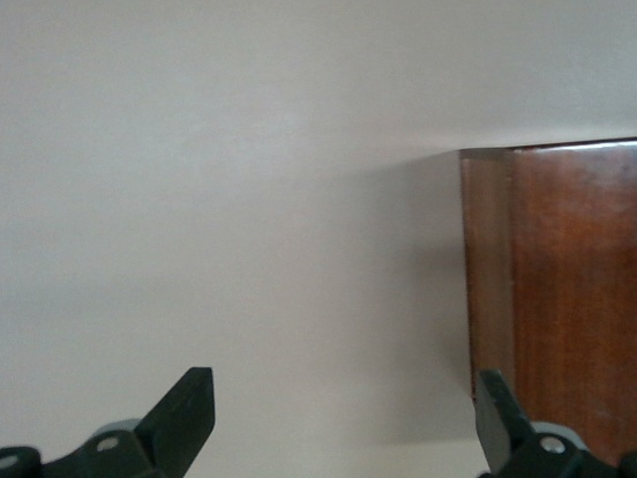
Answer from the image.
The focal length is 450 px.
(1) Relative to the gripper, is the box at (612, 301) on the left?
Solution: Nope
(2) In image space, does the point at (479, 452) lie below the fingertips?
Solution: Yep
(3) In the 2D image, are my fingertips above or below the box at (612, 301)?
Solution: Below
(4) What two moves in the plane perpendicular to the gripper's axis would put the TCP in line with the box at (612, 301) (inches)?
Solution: right by 8.5 / down by 0.9
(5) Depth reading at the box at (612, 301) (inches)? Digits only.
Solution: 15.0
